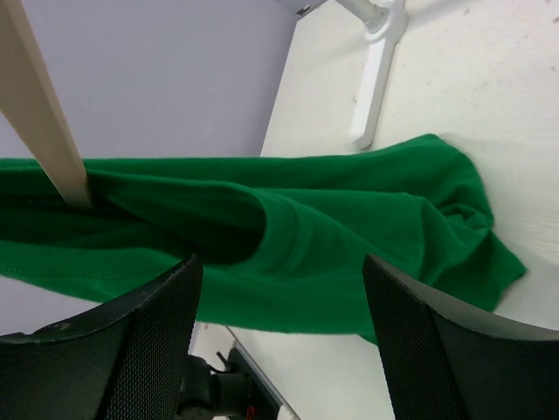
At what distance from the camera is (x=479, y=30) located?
0.365 m

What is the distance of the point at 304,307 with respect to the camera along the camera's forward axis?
227mm

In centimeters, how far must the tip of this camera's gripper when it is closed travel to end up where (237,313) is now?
8.3

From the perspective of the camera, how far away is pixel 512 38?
331mm

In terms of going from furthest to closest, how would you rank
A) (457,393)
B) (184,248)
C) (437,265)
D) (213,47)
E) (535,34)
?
1. (213,47)
2. (535,34)
3. (437,265)
4. (184,248)
5. (457,393)

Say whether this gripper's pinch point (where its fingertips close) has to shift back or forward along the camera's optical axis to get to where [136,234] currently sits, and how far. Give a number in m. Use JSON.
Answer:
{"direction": "forward", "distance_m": 0.039}

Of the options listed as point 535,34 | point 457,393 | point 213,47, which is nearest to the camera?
point 457,393

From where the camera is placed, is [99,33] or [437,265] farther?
[99,33]

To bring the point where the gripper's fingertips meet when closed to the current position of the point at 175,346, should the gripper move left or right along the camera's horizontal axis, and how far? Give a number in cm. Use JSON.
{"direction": "left", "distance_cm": 3.6}

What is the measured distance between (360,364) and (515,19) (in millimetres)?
396

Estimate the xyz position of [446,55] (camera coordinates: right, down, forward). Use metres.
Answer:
(0.187, -0.186, 0.396)

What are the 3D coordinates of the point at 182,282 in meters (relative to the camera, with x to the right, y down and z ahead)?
(-0.038, 0.024, 0.124)

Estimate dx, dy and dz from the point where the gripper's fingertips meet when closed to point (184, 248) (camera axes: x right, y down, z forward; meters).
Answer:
(-0.056, 0.001, 0.046)

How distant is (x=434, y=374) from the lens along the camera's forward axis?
0.270 feet

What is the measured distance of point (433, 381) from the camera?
0.083 meters

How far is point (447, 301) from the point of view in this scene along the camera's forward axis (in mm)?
95

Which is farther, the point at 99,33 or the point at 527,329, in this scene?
the point at 99,33

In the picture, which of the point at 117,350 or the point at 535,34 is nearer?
the point at 117,350

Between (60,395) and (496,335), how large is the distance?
80mm

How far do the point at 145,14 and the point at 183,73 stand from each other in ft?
0.421

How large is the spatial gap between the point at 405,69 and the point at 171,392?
1.517ft

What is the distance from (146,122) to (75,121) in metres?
0.128

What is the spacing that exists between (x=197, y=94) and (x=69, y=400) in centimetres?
77.2

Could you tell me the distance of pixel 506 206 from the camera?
0.986ft

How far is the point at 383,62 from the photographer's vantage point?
1.538 ft

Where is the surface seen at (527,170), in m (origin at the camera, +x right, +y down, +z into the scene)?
(0.208, -0.039, 0.292)

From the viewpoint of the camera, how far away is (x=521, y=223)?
0.286 m
